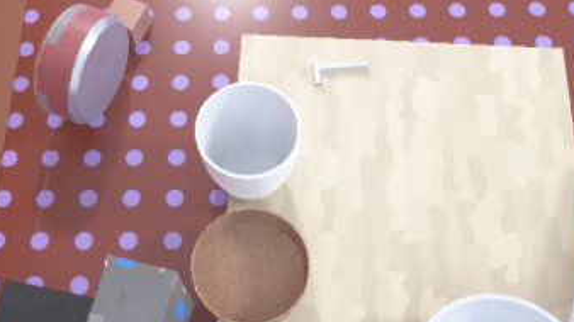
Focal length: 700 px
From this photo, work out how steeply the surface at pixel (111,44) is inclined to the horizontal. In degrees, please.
90
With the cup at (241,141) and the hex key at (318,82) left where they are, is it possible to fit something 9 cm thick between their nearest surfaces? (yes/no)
No
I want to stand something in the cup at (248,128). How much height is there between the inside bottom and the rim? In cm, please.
8
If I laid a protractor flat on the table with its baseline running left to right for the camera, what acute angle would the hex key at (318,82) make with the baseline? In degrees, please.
5
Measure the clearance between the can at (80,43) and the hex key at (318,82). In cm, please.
14
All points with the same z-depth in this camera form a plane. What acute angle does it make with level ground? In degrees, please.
22
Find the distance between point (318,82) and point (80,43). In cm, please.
19
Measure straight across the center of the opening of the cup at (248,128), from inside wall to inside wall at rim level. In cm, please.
6
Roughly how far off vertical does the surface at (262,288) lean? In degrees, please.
90
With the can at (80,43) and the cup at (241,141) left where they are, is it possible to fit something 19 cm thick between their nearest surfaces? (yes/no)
No
